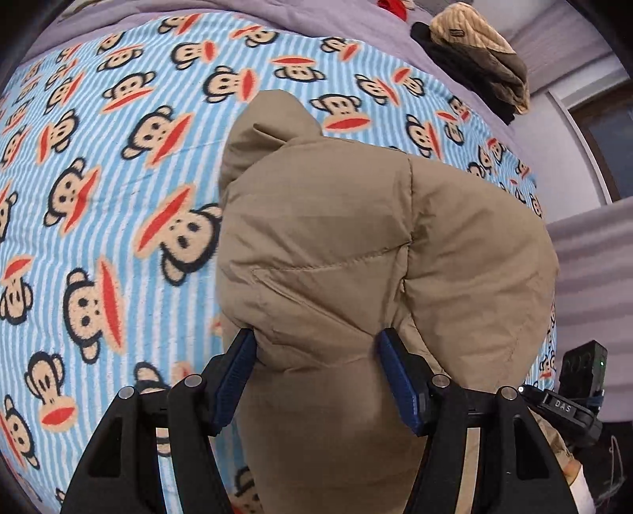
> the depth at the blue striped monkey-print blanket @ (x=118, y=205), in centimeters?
15.9 cm
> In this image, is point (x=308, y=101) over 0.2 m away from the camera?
yes
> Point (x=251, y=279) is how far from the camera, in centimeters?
11.6 cm
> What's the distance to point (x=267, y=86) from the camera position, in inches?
9.6 in
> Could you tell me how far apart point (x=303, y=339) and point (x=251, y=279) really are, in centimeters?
3.8 cm
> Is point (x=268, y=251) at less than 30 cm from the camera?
yes
